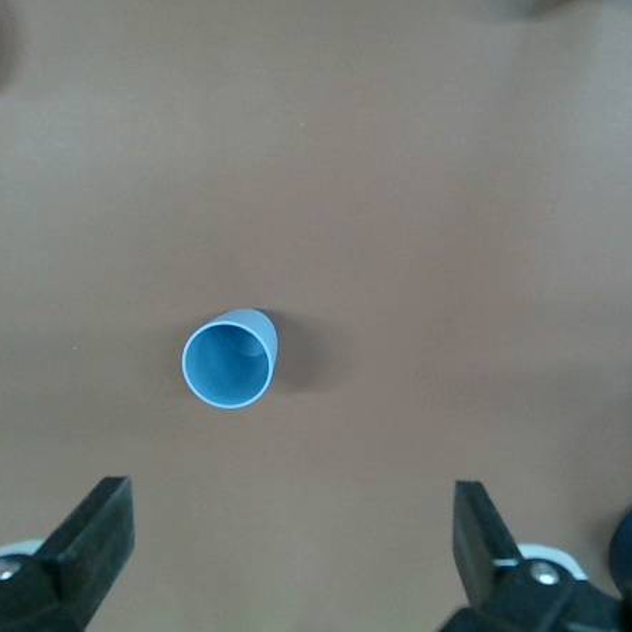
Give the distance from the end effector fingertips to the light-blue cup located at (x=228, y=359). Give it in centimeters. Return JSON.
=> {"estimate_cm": 39.2}
